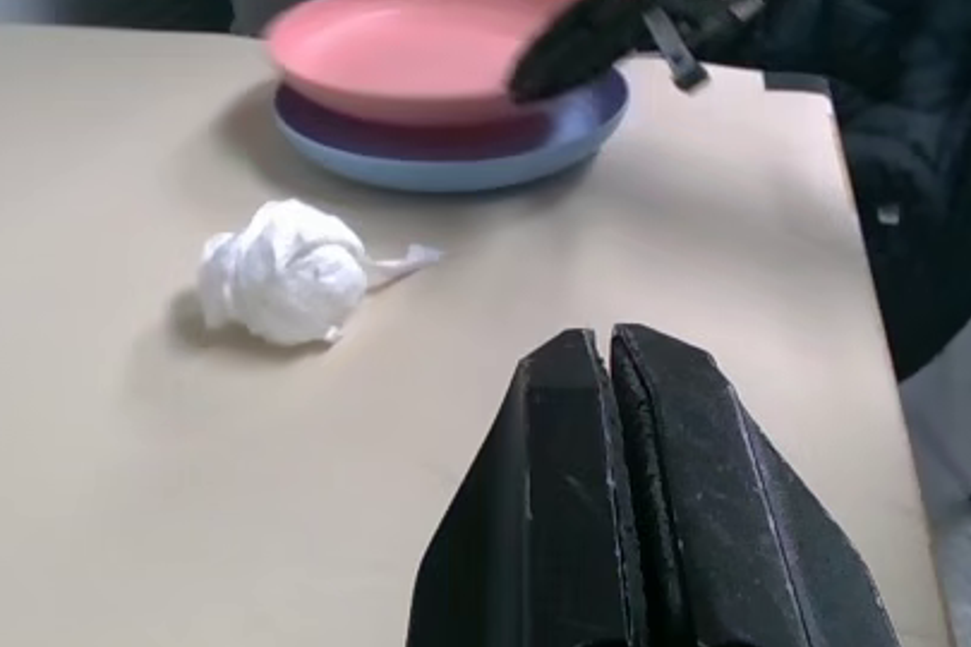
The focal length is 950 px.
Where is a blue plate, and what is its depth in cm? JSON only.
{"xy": [427, 161], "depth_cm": 43.3}
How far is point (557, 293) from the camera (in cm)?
38.0
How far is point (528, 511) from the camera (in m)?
0.066
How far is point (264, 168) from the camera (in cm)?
47.7
